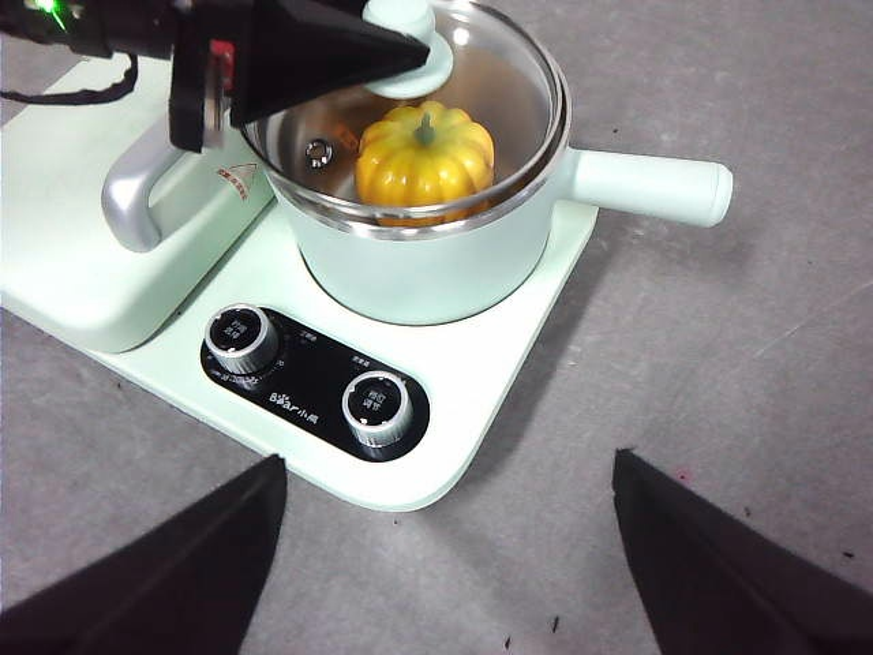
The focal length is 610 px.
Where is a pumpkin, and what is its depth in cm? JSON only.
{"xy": [423, 152], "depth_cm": 33.5}
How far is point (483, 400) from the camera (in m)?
0.318
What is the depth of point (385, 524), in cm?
34.3
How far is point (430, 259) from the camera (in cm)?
28.9
